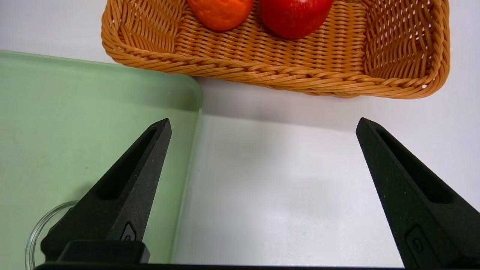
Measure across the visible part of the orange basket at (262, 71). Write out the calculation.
True span: about 28.5 cm
Edge pixels: (105, 49), (450, 49)
Span in pixels = 450 - 105 = 345 px
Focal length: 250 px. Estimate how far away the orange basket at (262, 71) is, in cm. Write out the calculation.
Distance = focal length * true span / span in pixels = 250 * 28.5 / 345 = 20.7 cm
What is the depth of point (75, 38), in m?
0.311
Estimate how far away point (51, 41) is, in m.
0.309
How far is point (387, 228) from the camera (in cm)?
25.4
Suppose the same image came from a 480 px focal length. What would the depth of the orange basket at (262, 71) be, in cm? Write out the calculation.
Distance = focal length * true span / span in pixels = 480 * 28.5 / 345 = 39.7 cm
